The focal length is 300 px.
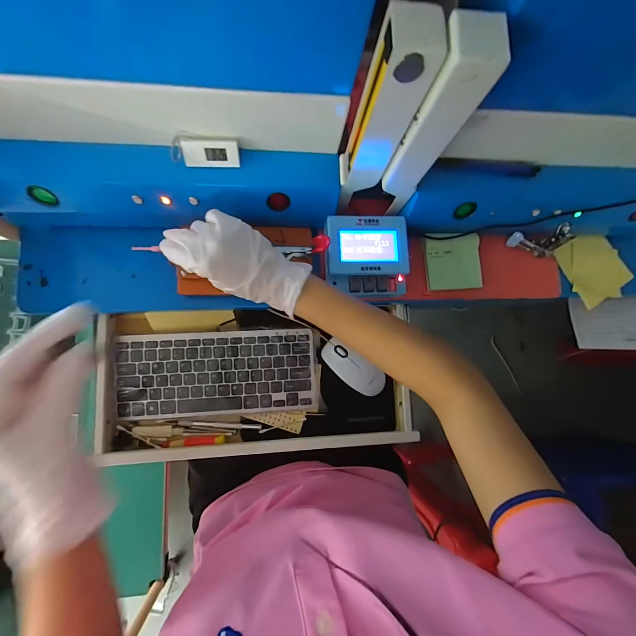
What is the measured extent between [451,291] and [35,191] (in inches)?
19.60

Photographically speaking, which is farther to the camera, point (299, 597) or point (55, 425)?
point (299, 597)

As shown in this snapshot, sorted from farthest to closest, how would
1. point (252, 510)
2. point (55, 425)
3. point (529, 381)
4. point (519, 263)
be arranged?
point (529, 381), point (519, 263), point (252, 510), point (55, 425)

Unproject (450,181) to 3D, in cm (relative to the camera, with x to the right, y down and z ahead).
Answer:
(16.2, -16.8, 36.5)

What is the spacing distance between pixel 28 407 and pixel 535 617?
0.325 metres

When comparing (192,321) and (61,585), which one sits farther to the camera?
(192,321)

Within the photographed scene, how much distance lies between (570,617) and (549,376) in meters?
1.162

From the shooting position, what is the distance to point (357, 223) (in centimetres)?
36.7

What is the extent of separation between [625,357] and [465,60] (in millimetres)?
862

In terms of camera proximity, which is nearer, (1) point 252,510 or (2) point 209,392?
(1) point 252,510

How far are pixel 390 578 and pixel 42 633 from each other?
26.9cm

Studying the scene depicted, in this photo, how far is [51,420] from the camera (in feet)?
0.657

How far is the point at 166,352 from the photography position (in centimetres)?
42.4

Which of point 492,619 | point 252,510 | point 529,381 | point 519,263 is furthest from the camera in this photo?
point 529,381

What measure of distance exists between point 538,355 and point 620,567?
1080mm

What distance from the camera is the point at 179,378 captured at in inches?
16.71

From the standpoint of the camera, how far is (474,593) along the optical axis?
186mm

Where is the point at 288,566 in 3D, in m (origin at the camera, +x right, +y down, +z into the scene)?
(-0.025, 0.212, 0.254)

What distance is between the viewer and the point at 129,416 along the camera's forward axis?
1.360 feet

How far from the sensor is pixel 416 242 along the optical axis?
1.351 feet

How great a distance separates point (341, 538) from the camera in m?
0.258

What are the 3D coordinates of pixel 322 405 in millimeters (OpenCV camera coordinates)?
(7, 132, 450)

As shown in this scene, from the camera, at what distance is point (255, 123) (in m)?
0.310
